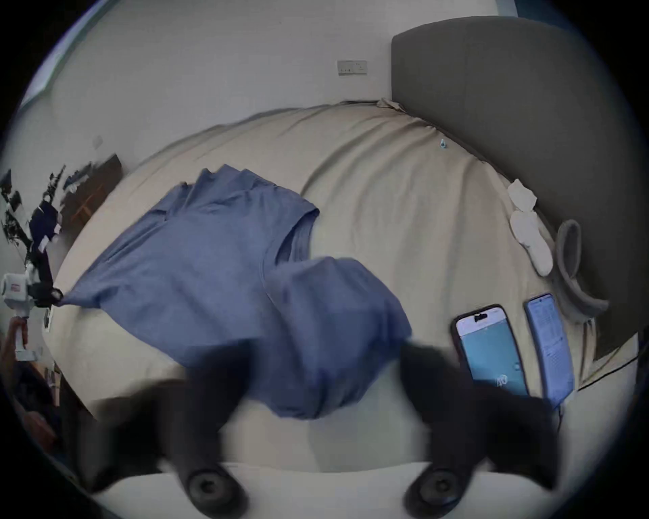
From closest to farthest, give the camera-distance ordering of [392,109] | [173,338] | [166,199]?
[173,338], [166,199], [392,109]

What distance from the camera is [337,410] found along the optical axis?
143 millimetres

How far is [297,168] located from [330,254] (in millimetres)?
247

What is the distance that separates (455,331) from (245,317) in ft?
0.74

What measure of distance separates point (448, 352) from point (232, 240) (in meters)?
0.30

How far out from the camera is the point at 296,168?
1.240ft

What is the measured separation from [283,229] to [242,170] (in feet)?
0.78

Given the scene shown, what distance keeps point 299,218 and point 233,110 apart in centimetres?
126.8

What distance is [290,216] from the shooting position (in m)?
0.27

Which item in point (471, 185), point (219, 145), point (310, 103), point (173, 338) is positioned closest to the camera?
point (173, 338)

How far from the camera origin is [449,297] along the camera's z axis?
0.609ft

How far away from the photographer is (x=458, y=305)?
0.586 feet

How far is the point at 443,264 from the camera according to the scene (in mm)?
211

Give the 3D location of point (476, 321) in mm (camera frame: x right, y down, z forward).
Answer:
(164, 66, 158)

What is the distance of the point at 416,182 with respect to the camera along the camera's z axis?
0.32 meters

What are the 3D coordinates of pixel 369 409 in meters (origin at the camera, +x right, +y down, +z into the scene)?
(0.040, 0.131, 0.133)

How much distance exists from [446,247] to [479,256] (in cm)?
5.6

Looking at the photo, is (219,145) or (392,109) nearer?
(219,145)

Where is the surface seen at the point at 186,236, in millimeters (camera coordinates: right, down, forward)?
(-237, -41, 275)

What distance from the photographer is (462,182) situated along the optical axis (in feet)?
1.03

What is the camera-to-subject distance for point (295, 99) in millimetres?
932

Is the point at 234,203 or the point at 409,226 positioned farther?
the point at 234,203

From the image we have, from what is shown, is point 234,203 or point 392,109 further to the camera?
point 392,109
